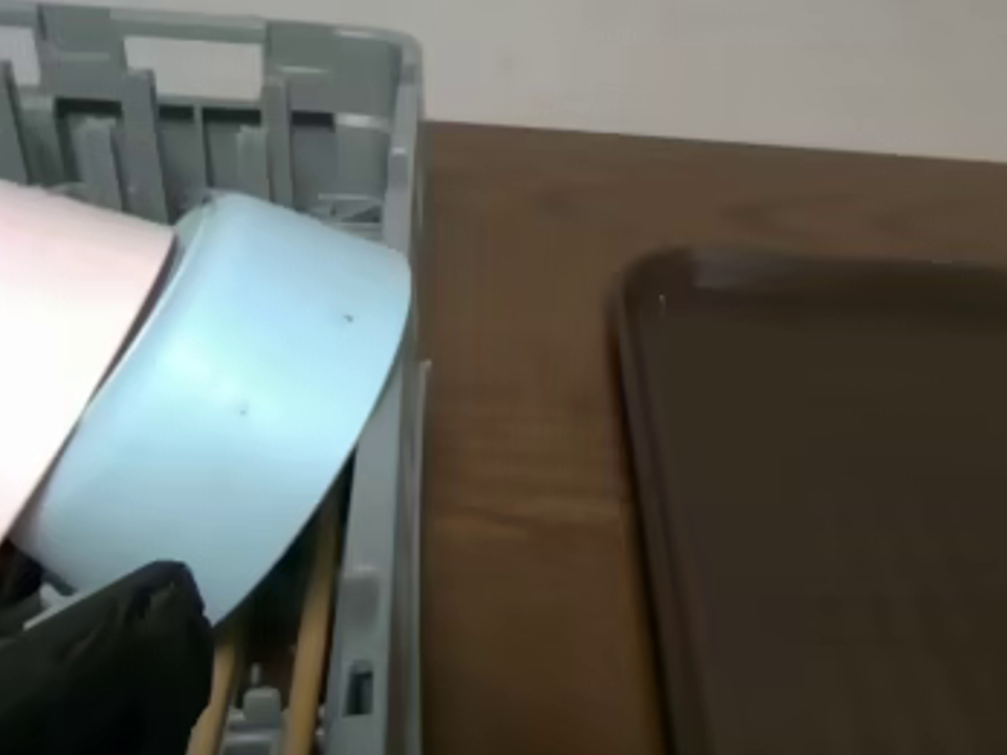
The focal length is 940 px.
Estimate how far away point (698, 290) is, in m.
0.459
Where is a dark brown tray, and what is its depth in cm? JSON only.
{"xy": [930, 432], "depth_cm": 39.3}
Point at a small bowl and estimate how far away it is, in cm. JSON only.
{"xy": [204, 458], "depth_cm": 19.2}
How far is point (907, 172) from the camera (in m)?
0.621
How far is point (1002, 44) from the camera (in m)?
0.613
